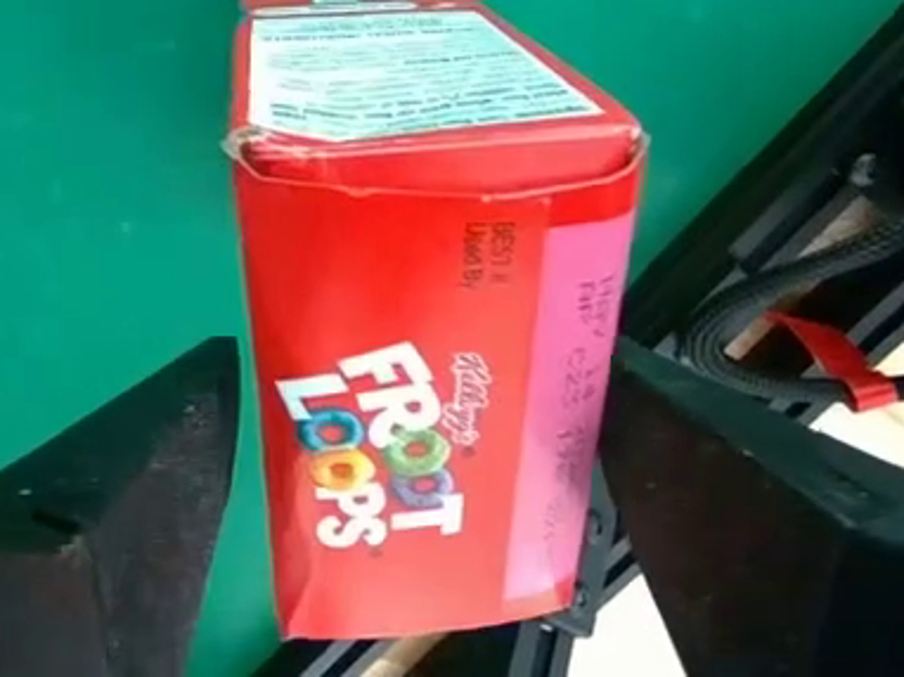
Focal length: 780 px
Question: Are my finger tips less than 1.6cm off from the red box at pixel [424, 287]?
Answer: No.

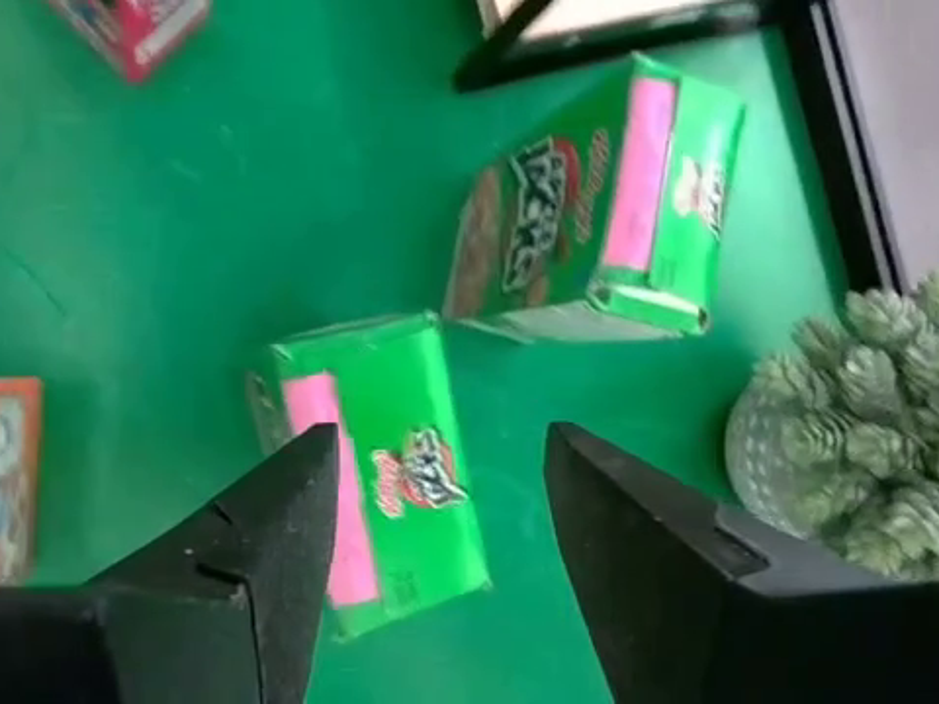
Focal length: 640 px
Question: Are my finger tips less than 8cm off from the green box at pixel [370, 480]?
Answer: Yes.

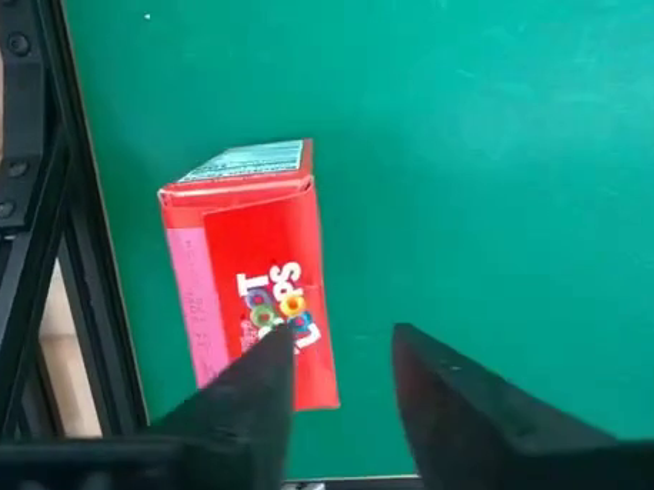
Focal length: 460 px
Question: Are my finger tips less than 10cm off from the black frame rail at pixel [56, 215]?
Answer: No.

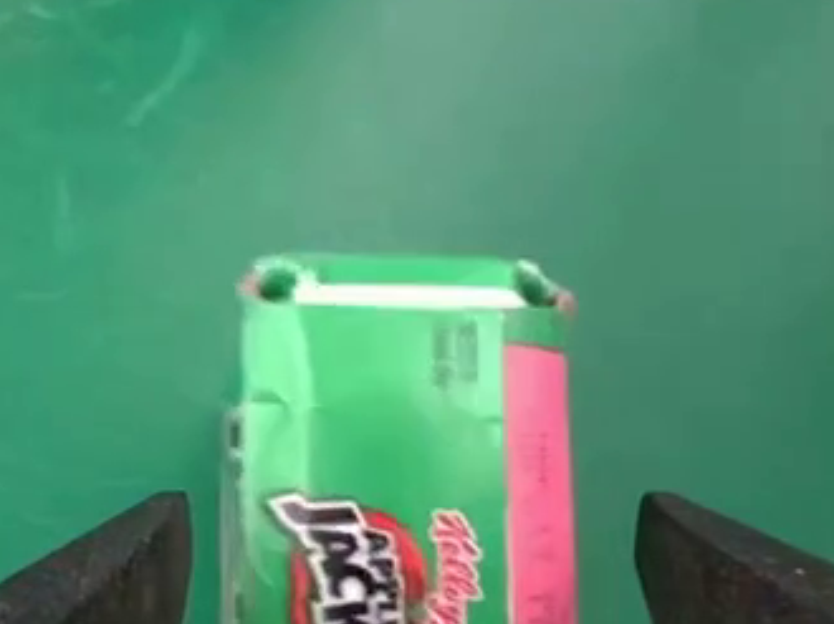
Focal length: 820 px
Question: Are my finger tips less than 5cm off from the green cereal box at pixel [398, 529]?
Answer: Yes.

